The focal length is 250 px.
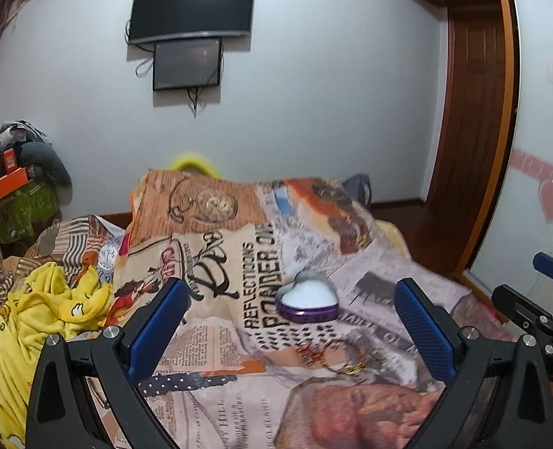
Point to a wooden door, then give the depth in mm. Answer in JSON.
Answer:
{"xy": [474, 113], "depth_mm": 1328}

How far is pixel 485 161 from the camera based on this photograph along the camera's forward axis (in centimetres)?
134.1

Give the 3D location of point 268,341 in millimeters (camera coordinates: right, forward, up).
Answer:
(-12, 314, -163)

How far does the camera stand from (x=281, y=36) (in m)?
1.190

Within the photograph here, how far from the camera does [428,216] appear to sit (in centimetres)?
197.2

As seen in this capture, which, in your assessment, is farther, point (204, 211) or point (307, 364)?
point (204, 211)

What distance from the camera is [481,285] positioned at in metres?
1.005

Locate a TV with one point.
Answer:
[192, 7]

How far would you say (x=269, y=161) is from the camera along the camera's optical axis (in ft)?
5.192

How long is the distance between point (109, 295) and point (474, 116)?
237.9 cm

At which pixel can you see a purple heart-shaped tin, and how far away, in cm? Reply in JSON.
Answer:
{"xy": [307, 301], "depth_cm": 37.3}

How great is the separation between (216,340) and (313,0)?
5.955 ft

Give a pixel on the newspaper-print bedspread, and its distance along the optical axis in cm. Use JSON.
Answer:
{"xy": [218, 352], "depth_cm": 26.7}

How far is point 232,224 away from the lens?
66.0cm

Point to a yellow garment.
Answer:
(42,320)

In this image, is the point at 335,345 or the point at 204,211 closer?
the point at 335,345

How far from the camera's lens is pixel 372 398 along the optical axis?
22.2 centimetres

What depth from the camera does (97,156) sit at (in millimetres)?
1224

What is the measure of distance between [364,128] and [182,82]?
4.252ft

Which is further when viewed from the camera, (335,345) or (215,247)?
(215,247)

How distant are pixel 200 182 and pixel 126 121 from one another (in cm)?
92.5

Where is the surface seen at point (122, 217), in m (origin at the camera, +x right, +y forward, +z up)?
(-0.619, 0.848, 0.019)
